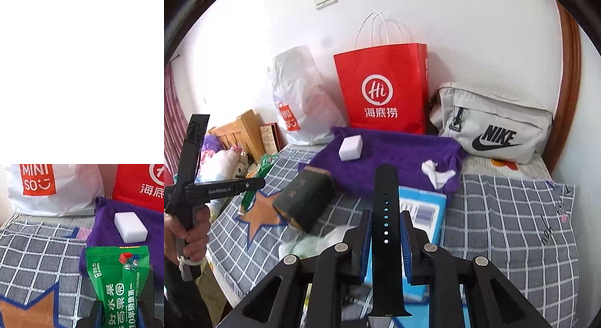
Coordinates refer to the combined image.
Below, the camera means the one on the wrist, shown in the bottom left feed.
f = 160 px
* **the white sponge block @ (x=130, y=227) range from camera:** 31.7 cm
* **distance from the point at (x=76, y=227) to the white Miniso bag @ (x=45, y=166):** 16.0 cm
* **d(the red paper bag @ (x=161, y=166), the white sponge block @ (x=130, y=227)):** 16.8 cm
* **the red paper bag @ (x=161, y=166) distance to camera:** 29.3 cm
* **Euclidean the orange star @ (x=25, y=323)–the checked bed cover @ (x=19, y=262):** 12.3 cm
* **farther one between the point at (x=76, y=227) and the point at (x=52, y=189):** The point at (x=76, y=227)
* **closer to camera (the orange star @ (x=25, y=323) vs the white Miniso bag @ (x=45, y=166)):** The orange star
